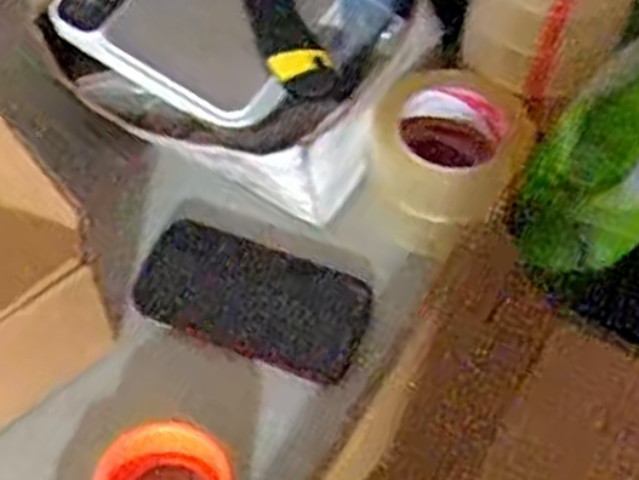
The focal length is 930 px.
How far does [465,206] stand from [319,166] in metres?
0.108

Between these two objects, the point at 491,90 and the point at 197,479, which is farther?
the point at 491,90

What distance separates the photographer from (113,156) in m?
0.705

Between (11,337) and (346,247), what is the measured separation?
24.8 centimetres

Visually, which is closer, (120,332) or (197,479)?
(197,479)

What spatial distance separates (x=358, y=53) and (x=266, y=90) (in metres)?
0.083

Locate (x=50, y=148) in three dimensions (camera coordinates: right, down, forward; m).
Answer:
(-0.209, -0.071, 0.706)

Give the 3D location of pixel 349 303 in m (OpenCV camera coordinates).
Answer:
(0.020, 0.043, 0.657)

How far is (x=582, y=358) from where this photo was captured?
2.306 ft

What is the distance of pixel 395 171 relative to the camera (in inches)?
26.15

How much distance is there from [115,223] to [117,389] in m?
0.146

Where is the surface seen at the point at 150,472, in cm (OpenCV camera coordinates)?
(-10.0, 13.6, 56.0)

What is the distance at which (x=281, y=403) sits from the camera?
0.651 m

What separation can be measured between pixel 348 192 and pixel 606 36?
0.205m

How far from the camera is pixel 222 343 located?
2.133 ft

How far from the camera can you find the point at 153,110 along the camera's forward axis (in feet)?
2.267

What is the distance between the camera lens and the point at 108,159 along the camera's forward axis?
70.8 cm

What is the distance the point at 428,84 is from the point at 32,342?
0.339 m

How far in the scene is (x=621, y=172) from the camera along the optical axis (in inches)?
28.19

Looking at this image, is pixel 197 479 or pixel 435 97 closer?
pixel 197 479

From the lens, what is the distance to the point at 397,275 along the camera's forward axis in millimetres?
703
